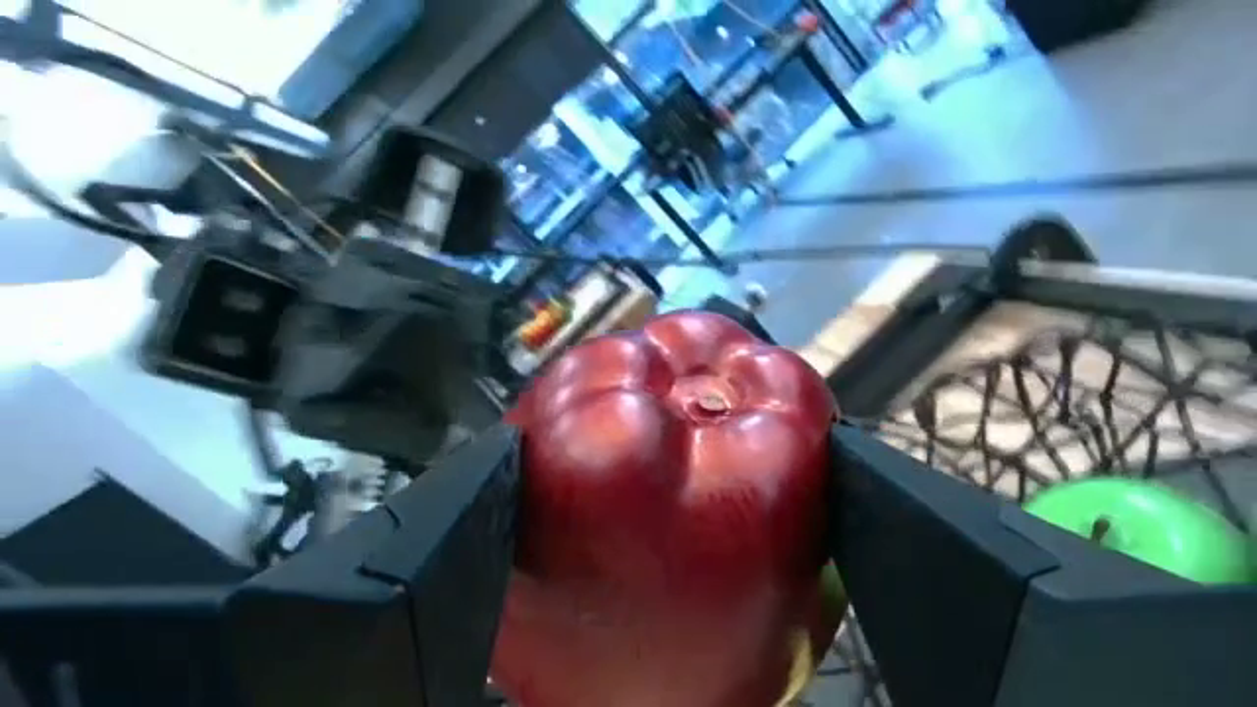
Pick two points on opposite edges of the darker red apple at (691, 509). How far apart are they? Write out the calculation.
Actual size: about 4.5 cm
Edges: (523, 509), (825, 509)
Size in the image = 825 - 523 = 302 px
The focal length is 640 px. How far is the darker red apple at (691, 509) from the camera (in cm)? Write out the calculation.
Distance from the camera = focal length * actual size / size in the image = 640 * 4.5 / 302 = 9.5 cm
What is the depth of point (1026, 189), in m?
2.207
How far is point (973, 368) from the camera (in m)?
0.461
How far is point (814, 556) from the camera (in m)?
0.095
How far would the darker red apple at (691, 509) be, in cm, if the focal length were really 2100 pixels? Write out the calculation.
Distance from the camera = focal length * actual size / size in the image = 2100 * 4.5 / 302 = 31.3 cm
